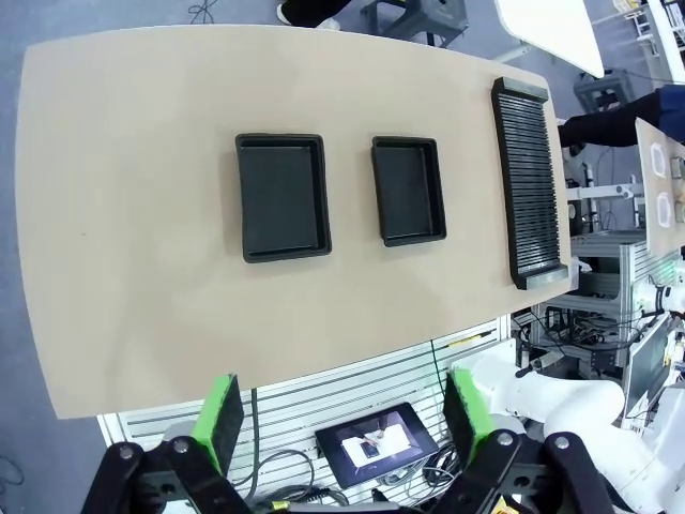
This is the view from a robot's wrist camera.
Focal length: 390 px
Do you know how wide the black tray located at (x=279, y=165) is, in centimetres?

It's about 12.8 centimetres across.

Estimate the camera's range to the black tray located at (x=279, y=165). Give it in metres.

Maybe 0.586 metres.

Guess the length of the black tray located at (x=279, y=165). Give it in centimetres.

About 18.9 centimetres.

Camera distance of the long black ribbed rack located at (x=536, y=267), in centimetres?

It's 83.5 centimetres away.

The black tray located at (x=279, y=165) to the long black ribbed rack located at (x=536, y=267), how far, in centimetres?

Close to 63.3 centimetres.

